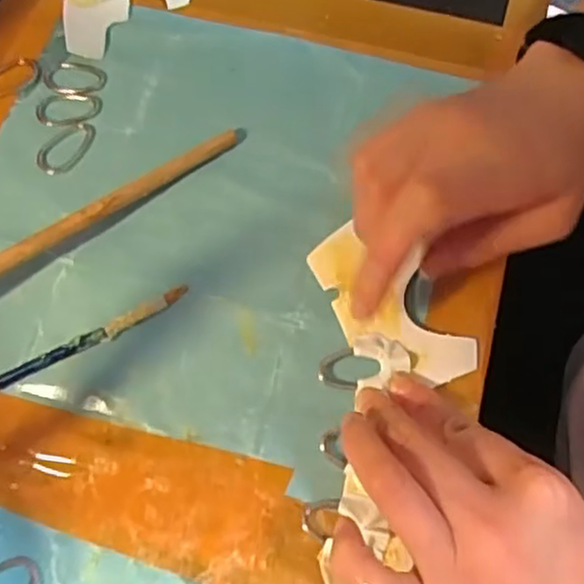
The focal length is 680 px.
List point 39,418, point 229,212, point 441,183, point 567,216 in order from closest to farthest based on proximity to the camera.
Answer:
point 441,183, point 567,216, point 39,418, point 229,212

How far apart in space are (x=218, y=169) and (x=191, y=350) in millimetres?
97

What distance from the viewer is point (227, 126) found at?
0.363 m

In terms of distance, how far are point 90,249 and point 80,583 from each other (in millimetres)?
147

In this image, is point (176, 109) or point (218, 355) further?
point (176, 109)

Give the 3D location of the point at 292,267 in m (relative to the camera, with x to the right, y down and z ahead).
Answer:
(0.000, -0.014, 0.337)

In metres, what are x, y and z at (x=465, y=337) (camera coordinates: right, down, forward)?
(0.081, 0.020, 0.321)

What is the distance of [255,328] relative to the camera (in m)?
0.328

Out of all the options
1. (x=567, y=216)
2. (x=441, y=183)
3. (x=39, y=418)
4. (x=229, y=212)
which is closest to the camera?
(x=441, y=183)

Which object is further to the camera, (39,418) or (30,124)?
(30,124)

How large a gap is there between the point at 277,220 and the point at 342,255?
0.041 metres

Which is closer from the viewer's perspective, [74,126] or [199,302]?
[199,302]

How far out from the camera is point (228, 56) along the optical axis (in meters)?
0.379

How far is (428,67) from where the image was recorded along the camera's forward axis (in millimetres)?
374

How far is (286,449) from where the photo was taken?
31.1 centimetres

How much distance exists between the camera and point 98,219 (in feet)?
1.083

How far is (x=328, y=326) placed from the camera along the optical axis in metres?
0.327

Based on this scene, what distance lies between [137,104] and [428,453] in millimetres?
240

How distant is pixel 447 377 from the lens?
31.8 centimetres

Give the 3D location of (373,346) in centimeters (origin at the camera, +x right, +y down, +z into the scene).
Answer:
(3.8, 2.4, 32.0)

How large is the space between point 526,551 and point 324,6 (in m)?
0.304

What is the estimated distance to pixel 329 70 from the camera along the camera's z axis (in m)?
0.375

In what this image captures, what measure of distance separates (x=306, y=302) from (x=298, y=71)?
139mm
